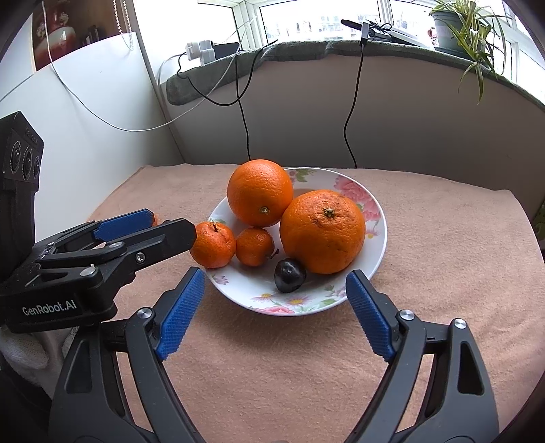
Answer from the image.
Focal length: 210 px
### gripper aperture needed for the dark plum?
A: 49 mm
B: 26 mm
C: 14 mm
D: 92 mm
B

### depth from camera for the floral plate
A: 1010 mm
B: 302 mm
C: 552 mm
D: 165 mm
D

